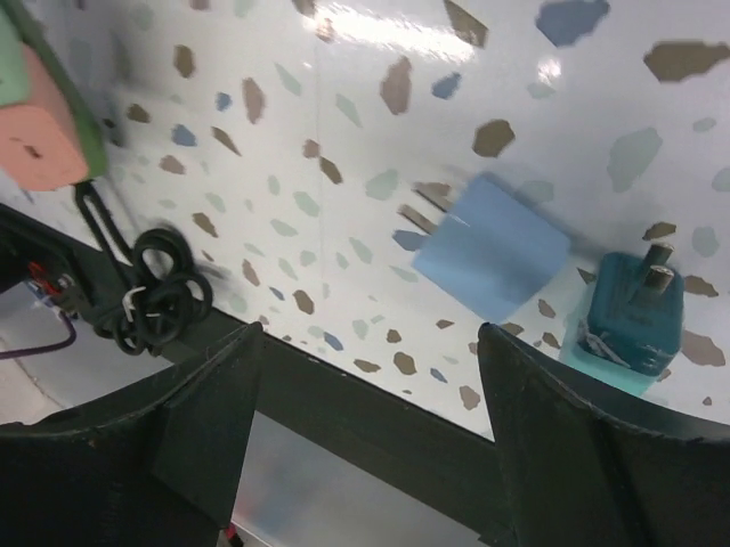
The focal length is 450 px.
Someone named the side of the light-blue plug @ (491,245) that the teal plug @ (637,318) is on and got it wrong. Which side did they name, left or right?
left
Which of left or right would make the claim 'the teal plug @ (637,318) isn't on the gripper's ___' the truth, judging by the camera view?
left
